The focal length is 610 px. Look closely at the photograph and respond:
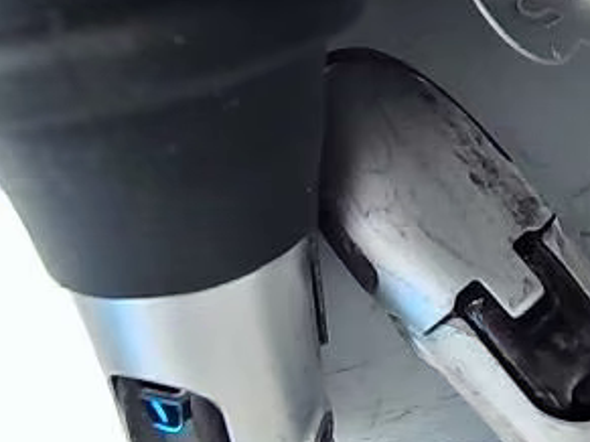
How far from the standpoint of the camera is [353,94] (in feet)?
0.225

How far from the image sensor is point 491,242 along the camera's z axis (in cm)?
6.3

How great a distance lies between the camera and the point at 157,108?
5.5 cm

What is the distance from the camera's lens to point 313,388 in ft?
0.230

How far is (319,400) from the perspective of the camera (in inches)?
2.83

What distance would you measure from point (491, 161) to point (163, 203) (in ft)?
0.113

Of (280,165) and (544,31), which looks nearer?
(280,165)

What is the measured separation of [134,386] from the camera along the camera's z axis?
72 mm

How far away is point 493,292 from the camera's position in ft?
0.206

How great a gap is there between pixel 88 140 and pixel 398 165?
0.031 metres

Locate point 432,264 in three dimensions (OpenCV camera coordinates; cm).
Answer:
(1.5, 0.5, 6.4)

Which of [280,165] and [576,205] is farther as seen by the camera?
[576,205]

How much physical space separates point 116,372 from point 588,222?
0.068m

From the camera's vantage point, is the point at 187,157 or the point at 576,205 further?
the point at 576,205

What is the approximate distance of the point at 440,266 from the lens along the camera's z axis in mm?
64

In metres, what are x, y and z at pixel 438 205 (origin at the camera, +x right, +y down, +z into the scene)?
(0.015, -0.002, 0.065)

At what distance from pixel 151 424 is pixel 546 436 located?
0.145ft

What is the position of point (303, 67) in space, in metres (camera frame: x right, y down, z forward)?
(0.001, -0.015, 0.059)

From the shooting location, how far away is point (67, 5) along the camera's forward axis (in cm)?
5.1
